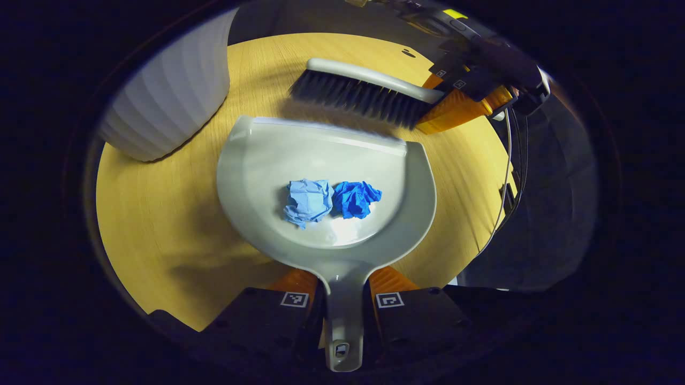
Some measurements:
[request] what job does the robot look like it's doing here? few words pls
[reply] sweeping up crumpled paper
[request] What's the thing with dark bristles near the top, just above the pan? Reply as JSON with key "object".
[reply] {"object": "hand brush"}
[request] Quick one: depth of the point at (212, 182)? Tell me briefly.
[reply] 5.5 inches from the camera.
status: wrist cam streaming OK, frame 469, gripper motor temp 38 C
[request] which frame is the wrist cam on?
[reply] The wrist cam is on frame 469.
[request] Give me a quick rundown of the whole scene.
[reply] A pale grey dustpan is held over a round light-wood table, with two crumpled blue pieces in it, one light and one dark. A brush with dark bristles is held by an orange-tipped gripper at the upper right. A white ribbed container stands at the upper left, and the surroundings are dark.
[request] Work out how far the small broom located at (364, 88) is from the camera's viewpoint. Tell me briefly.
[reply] Roughly 4.9 inches.
